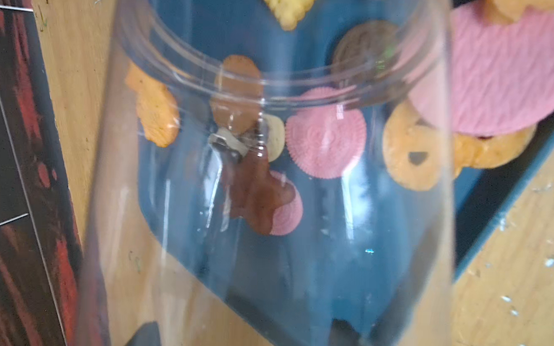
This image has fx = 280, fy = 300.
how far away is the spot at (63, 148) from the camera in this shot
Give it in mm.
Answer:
300 millimetres.
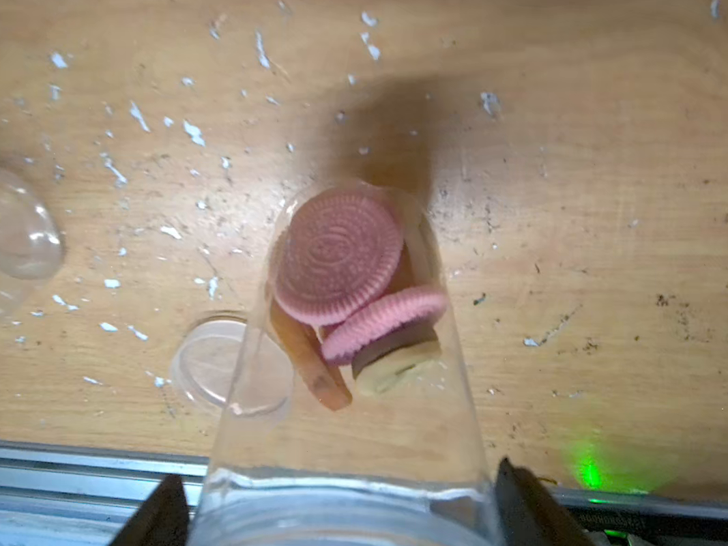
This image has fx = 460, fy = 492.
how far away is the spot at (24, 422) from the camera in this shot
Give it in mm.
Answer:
299 millimetres.
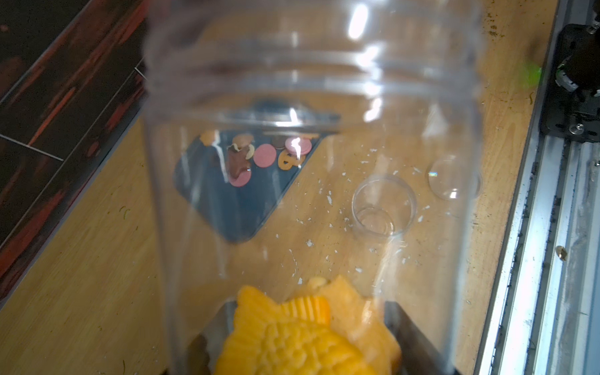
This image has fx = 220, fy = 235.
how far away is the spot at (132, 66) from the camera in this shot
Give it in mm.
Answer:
494 millimetres.
